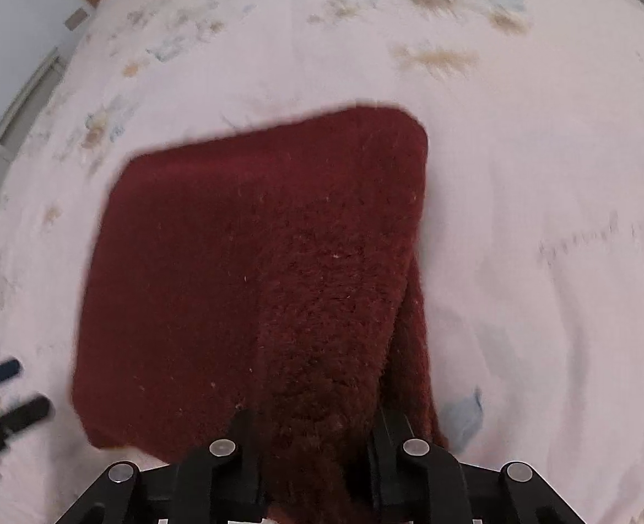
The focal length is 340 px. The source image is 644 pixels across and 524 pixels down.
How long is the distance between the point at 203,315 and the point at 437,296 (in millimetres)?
135

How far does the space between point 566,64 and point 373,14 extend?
0.237 metres

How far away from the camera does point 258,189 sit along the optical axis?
16.5cm

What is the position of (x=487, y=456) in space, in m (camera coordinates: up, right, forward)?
(-0.108, 0.095, 0.155)

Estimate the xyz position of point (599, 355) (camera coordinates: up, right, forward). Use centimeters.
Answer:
(-5.2, 17.0, 15.2)

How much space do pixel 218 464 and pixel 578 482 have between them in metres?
0.204

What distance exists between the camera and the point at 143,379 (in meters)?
0.153

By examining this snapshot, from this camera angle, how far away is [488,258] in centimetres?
19.8

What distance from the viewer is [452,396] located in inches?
6.94

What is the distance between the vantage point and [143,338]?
16.4 centimetres

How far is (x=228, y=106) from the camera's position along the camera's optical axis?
0.341 meters

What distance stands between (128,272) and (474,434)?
0.230 meters

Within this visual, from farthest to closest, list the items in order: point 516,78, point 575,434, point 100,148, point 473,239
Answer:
point 100,148 > point 516,78 > point 473,239 > point 575,434

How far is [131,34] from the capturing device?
0.697m

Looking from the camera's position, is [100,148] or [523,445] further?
[100,148]

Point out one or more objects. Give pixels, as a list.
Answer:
- red cloth (252, 269)

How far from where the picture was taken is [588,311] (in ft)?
0.539

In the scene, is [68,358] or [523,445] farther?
[68,358]
